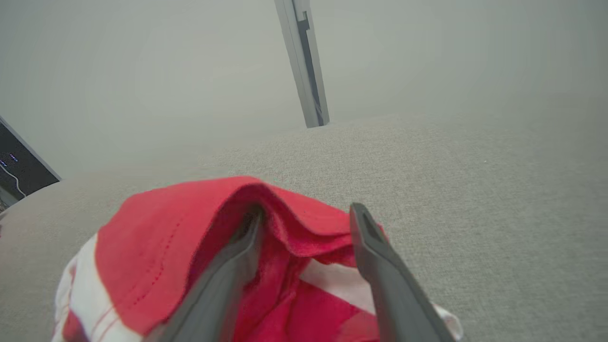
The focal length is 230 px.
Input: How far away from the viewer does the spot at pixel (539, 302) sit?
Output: approx. 11 centimetres
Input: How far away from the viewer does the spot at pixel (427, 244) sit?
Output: approx. 15 centimetres
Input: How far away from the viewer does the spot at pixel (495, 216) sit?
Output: approx. 16 centimetres
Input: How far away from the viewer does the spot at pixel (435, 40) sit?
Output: approx. 51 centimetres
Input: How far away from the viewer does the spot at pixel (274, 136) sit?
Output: approx. 36 centimetres
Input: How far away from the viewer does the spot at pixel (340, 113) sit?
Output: approx. 65 centimetres
